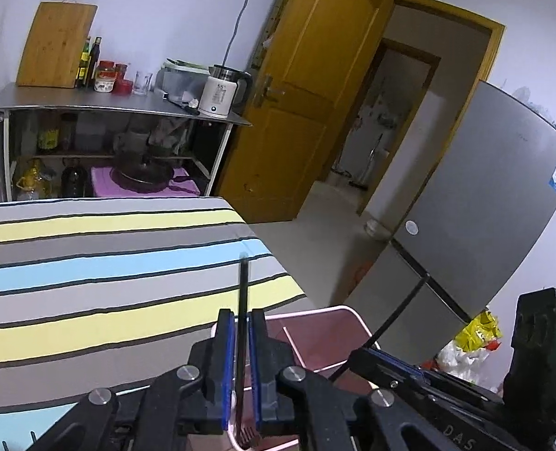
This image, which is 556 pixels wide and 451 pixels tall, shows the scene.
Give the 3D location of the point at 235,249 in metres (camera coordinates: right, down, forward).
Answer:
(-0.076, 0.043, 0.505)

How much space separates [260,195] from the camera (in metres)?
1.867

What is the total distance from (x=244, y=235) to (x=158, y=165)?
3.149ft

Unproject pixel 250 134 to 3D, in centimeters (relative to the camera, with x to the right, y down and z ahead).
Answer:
(-14.1, -50.0, 150.1)

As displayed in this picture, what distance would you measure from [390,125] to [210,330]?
13.337ft

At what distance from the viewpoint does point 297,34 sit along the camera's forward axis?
1.249m

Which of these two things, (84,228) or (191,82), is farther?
(191,82)

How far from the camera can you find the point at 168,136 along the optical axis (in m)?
1.383

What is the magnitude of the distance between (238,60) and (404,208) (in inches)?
82.22

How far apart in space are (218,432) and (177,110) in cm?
127.2

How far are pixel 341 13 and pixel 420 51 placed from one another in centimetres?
164.5

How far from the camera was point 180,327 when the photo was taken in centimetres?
32.3

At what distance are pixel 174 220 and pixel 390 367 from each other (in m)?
0.447

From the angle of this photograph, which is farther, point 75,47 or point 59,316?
point 75,47

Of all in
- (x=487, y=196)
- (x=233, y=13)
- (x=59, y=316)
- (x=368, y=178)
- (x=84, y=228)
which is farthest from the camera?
(x=368, y=178)

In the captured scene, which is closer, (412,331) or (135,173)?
(412,331)

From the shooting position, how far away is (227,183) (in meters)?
1.618

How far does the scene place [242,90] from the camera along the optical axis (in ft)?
4.021

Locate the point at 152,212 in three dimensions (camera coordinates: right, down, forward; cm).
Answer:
(-23.2, -2.6, 49.4)

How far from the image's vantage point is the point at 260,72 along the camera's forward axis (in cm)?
131.5

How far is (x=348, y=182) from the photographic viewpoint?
375.0 centimetres

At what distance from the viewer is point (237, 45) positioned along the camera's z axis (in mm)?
1464

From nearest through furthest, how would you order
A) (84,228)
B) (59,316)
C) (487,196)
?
1. (59,316)
2. (84,228)
3. (487,196)
